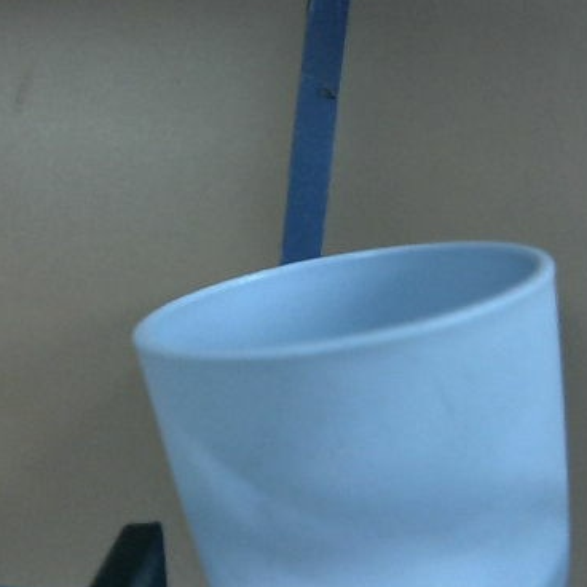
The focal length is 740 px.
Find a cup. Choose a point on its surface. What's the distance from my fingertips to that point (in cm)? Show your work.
Where the fingertips would meet: at (384, 535), depth ≈ 16.0 cm
Cup: at (361, 410), depth ≈ 13.7 cm
Ahead = object depth - fingertip depth = 13.7 - 16.0 = -2.3 cm
Right of the fingertips ≈ -0.6 cm
Down from the fingertips ≈ -3.1 cm
Straight-line distance = sqrt(ahead^2 + right^2 + down^2) = sqrt((-2.3)^2 + (-0.6)^2 + (-3.1)^2) = 3.9 cm
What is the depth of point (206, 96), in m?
0.182
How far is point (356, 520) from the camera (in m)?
0.139
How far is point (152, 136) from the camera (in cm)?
18.3
